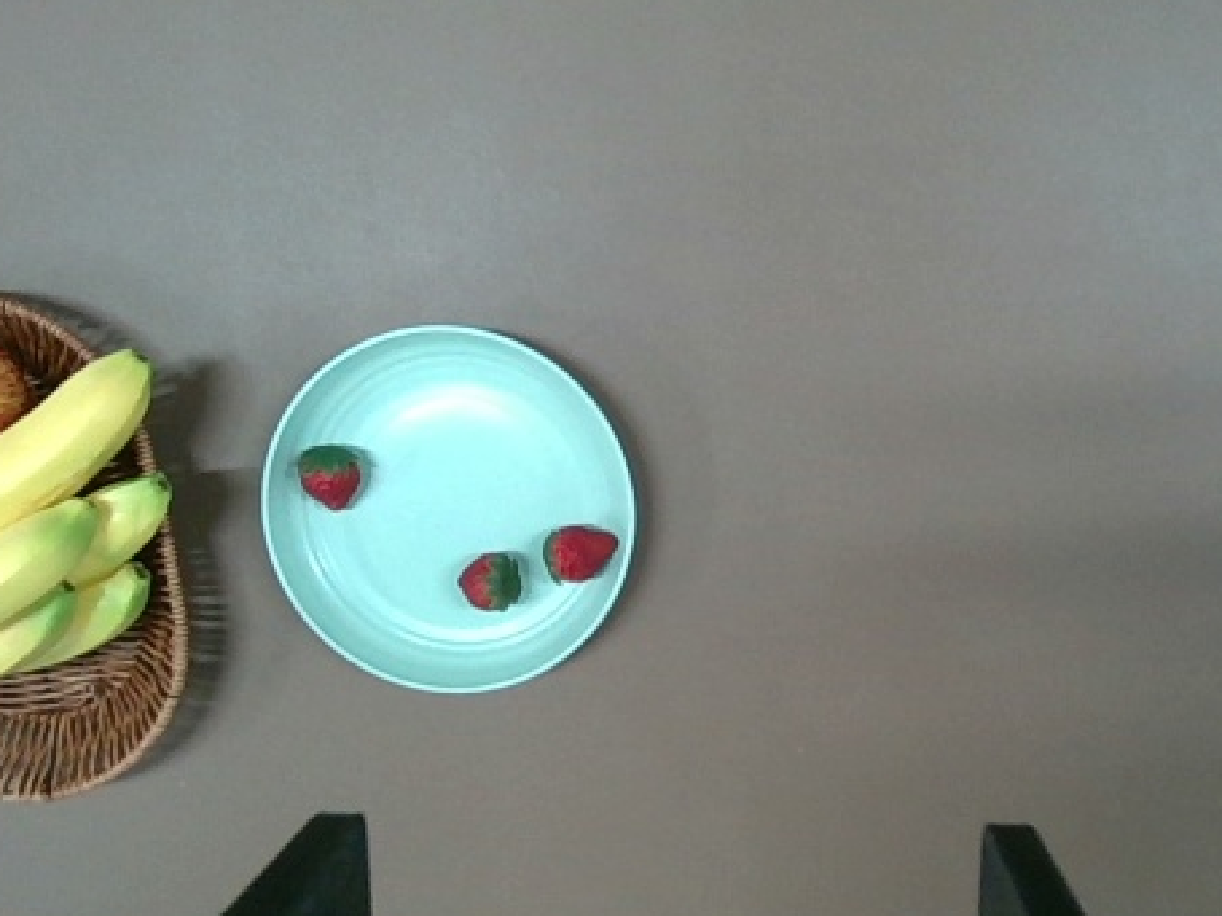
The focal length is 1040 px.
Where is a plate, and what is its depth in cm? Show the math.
Location: (452, 412)
Opposite edges: (261, 510), (637, 510)
Apparent size = 637 - 261 = 376 px
Actual size ≈ 20.1 cm
Distance from the camera = focal length * actual size / apparent size = 1040 * 20.1 / 376 = 55.6 cm
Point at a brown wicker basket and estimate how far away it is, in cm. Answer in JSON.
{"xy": [38, 737], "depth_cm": 58.4}
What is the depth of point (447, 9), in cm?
53.0
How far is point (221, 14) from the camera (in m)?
0.53
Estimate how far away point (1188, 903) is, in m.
0.62
